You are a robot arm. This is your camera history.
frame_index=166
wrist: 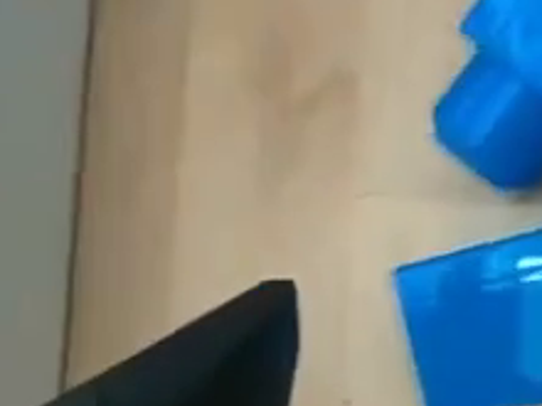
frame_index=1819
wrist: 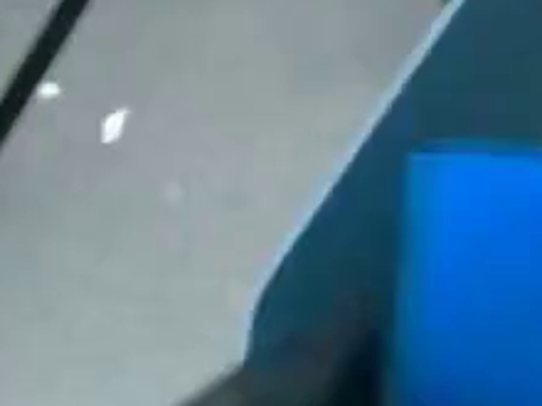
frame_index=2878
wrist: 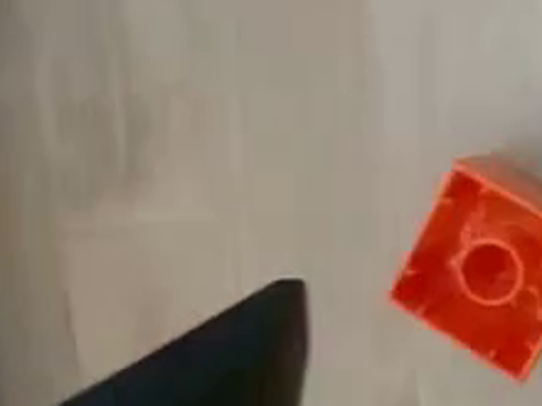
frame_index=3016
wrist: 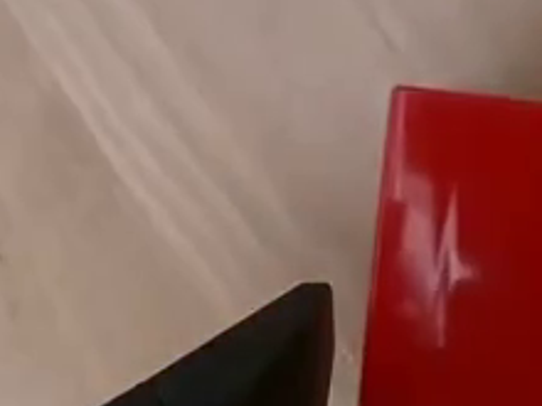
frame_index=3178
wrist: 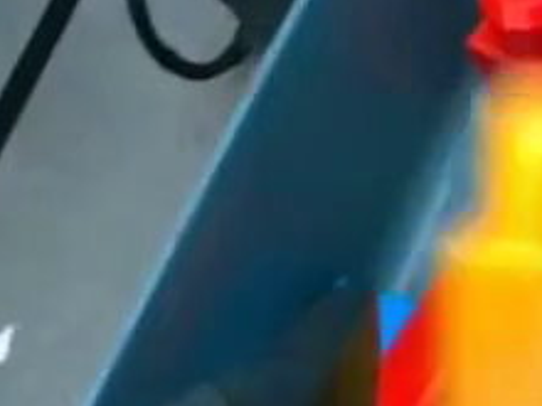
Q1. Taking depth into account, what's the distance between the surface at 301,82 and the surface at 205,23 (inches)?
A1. 45.9 in

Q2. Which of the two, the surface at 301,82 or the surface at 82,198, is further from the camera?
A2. the surface at 82,198

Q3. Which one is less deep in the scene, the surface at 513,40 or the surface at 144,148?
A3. the surface at 513,40

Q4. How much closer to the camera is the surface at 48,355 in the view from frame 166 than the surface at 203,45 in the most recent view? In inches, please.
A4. 42.6 in

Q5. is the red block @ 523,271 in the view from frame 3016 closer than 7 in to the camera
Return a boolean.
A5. true

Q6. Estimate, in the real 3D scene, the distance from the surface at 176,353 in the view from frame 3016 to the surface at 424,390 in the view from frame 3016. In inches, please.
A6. 2.3 in

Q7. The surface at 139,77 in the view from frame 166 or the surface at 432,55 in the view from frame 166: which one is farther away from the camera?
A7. the surface at 139,77 in the view from frame 166

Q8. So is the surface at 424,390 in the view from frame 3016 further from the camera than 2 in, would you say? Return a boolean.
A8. true

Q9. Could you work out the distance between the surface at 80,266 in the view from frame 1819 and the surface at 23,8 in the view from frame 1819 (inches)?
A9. 20.1 in

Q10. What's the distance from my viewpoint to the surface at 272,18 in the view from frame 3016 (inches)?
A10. 4.6 in

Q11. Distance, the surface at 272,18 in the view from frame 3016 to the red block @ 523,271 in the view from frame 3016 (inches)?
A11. 2.3 in

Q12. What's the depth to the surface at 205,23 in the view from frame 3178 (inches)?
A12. 52.0 in

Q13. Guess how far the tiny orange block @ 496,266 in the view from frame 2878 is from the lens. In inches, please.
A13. 5.7 in

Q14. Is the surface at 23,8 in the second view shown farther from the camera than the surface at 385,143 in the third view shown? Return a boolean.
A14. true

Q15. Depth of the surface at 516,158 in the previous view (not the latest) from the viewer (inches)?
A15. 2.8 in

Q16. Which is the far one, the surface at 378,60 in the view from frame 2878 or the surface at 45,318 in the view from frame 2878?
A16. the surface at 45,318 in the view from frame 2878

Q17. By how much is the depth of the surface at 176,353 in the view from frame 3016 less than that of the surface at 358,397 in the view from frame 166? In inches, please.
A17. 2.5 in

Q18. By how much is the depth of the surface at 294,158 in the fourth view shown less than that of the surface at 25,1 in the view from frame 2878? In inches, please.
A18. 4.2 in

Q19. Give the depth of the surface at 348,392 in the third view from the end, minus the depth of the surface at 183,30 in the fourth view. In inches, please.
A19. 2.7 in

